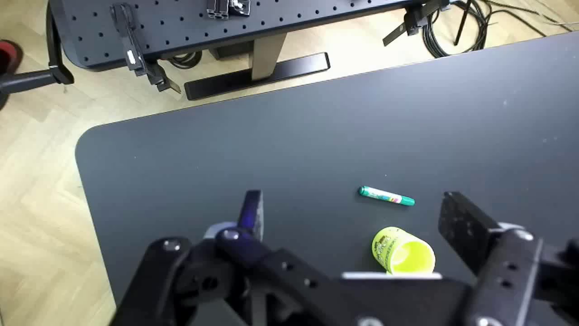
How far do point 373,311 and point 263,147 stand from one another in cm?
58.5

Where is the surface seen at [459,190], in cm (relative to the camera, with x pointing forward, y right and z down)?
(71.5, 36.2, 5.5)

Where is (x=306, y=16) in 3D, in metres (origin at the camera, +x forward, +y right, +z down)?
(0.540, 0.026, -0.241)

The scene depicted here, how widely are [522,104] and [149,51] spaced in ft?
2.460

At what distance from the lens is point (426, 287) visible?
93mm

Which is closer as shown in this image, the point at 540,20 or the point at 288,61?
the point at 288,61

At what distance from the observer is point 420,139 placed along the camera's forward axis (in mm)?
693

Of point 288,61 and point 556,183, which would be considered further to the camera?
point 288,61

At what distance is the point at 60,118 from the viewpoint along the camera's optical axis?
129.9 cm

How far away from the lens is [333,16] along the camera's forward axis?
547 mm

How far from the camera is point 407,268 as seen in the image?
0.676 m

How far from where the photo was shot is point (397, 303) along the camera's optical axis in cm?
8.7

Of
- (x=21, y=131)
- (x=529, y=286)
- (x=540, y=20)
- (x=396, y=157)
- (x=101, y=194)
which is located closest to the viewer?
(x=529, y=286)

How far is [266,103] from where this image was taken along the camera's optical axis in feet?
2.120

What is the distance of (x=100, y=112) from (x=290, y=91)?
3.308ft

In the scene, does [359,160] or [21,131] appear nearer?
[359,160]

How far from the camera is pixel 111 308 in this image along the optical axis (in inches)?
53.98

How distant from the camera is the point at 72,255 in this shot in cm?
133.6

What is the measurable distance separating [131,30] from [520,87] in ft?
2.515

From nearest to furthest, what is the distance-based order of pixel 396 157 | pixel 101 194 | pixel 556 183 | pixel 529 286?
pixel 529 286
pixel 101 194
pixel 396 157
pixel 556 183

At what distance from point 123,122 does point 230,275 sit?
1.938 feet

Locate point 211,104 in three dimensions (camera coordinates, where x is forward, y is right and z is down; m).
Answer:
(0.634, -0.152, -0.115)

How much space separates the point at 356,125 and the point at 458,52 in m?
1.119
